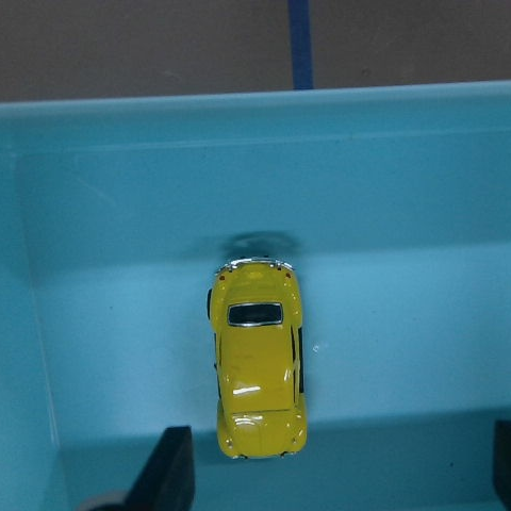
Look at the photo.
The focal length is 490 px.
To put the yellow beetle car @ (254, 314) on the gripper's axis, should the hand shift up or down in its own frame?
up
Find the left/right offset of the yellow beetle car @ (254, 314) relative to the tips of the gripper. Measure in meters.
0.035 to the left
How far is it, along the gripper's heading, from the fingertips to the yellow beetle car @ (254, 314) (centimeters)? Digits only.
6.7
